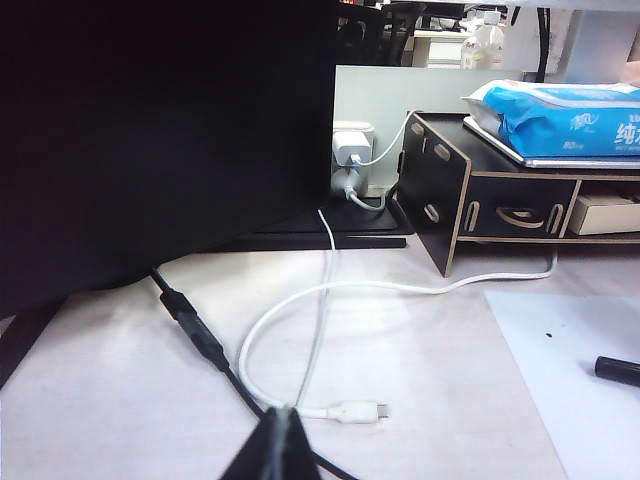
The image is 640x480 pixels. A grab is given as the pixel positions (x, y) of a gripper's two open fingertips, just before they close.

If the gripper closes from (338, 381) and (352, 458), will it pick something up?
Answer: Yes

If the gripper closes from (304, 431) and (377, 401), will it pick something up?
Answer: No

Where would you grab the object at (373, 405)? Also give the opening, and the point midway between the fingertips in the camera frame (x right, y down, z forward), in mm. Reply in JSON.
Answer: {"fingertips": [[347, 396], [349, 438]], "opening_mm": 33, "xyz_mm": [13, 112, 291]}

